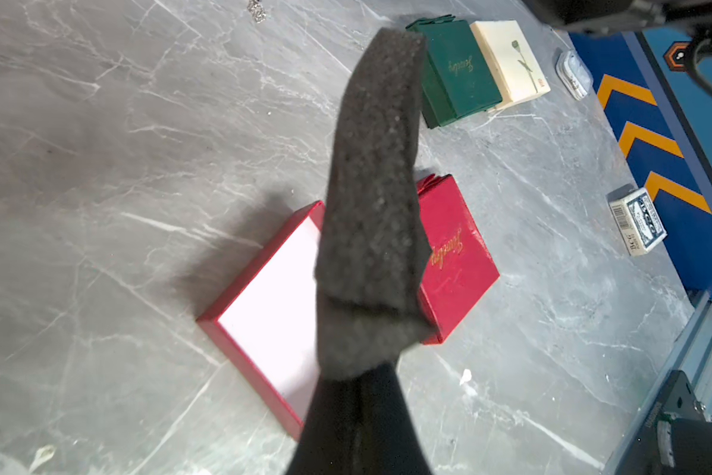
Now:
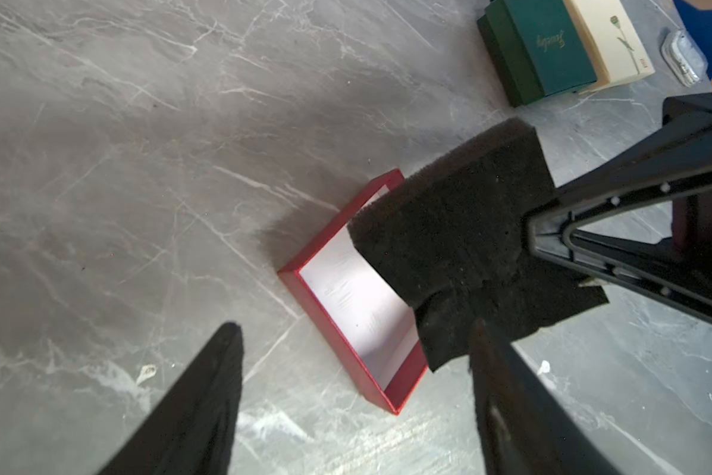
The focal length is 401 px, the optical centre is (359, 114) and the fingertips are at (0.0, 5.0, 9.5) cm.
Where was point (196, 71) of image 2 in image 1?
[99, 111]
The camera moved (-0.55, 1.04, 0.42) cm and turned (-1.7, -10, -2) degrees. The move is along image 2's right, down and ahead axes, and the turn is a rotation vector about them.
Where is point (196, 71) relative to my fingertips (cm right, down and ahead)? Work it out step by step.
In image 1: (99, 111)
Lens distortion: small, but non-square pixels can throw off triangulation
Estimated depth ~ 23.0 cm
Right of the camera ~ -9.4 cm
Down from the camera ~ -2.3 cm
From the fingertips = (right, down, depth) - fingertips = (-9.4, -2.3, 23.0) - (0.0, 5.0, 9.5) = (-9.4, -7.3, 13.5) cm
If I closed now, would that point be between the fingertips? no
